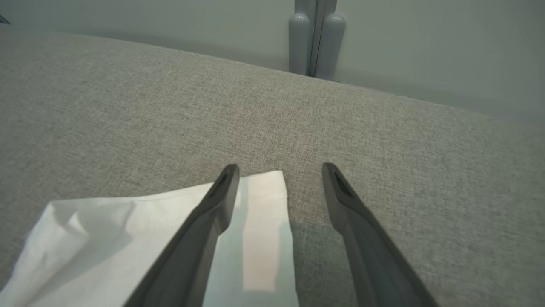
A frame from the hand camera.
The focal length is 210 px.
is the grey post near 315,39 further away than 30 inches from cam
Return a boolean.
Answer:
False
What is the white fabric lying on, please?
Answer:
The speckled grey-brown surface.
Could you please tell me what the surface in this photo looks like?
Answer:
A flat, speckled grey-brown surface.
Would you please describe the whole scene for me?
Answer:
Two dark gripper fingers reach in from the bottom edge over a speckled grey-brown surface. A piece of white fabric lies at the lower left, partly behind the left finger. Beyond the surface is a plain greyish background, with a pair of grey, rounded-end parts at the top.
